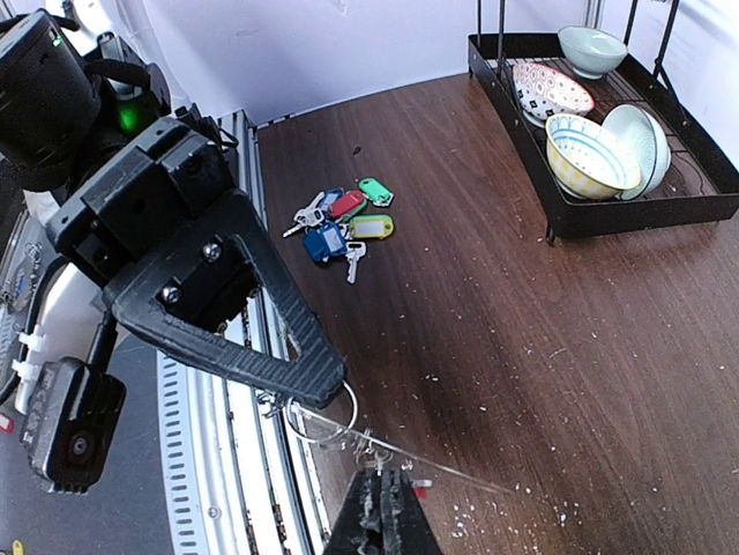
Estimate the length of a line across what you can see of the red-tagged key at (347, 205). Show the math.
Physical size ≈ 4.8 cm
Endpoints: (331, 218), (363, 194)
Size in the image = √((363 − 331)² + (218 − 194)²) = 40 px
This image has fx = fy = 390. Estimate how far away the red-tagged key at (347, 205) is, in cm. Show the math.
Depth = focal length × physical size ÷ size in the image = 390 × 4.8 ÷ 40 = 46.8 cm
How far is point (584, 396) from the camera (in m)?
0.305
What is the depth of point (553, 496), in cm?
26.4
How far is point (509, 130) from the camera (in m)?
0.463
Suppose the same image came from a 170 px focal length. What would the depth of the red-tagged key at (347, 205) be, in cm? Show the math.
Depth = focal length × physical size ÷ size in the image = 170 × 4.8 ÷ 40 = 20.4 cm
